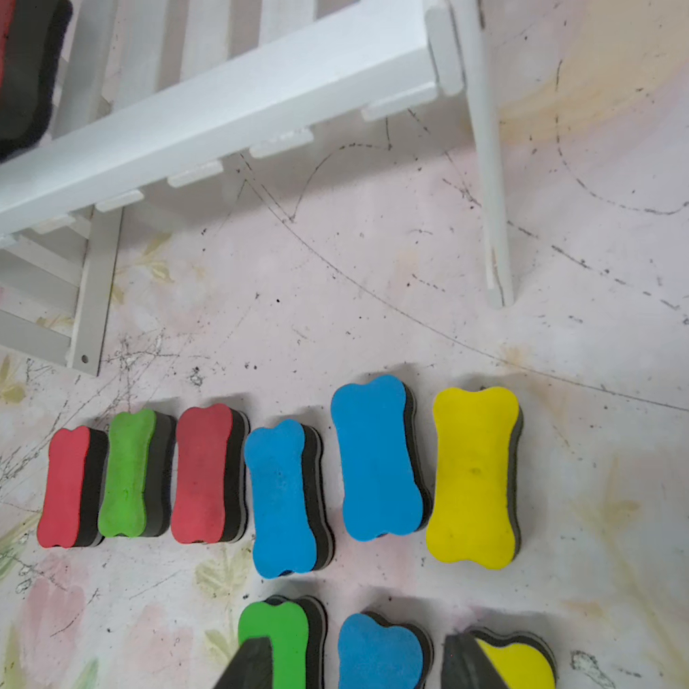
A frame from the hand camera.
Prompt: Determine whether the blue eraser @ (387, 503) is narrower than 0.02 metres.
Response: No

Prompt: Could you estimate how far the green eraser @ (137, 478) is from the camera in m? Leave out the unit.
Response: 0.268

